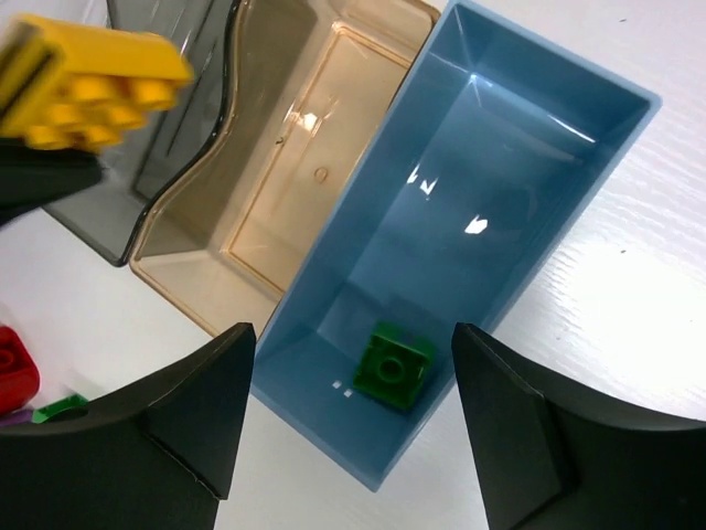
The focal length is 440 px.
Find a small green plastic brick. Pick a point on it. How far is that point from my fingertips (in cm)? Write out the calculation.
Where the fingertips would meet: at (352, 333), depth ≈ 14.9 cm
Small green plastic brick: at (395, 363), depth ≈ 21.1 cm
Forward = object depth − fingertip depth = 21.1 − 14.9 = 6.2 cm
Right of the fingertips ≈ 1.9 cm
Down from the fingertips ≈ 2.4 cm
Total distance = √(forward² + right² + down²) = √(6.2² + 1.9² + 2.4²) = 6.9 cm
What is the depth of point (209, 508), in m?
0.103
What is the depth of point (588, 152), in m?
0.195
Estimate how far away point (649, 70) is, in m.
0.189
